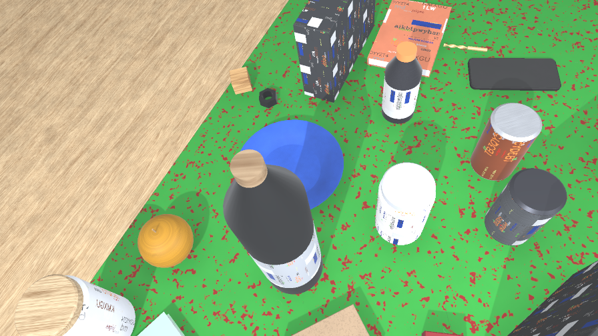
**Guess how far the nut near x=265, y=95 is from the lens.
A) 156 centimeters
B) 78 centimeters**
B) 78 centimeters

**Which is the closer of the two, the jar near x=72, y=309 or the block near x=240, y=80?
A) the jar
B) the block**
A) the jar

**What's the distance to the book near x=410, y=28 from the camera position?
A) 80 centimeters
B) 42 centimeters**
A) 80 centimeters

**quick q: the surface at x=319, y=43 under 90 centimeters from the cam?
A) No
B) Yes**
B) Yes

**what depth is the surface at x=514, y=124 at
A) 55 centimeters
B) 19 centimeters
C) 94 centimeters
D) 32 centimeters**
A) 55 centimeters

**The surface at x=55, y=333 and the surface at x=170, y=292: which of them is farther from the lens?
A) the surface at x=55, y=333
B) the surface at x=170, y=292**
B) the surface at x=170, y=292

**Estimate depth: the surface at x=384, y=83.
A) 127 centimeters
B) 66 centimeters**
B) 66 centimeters

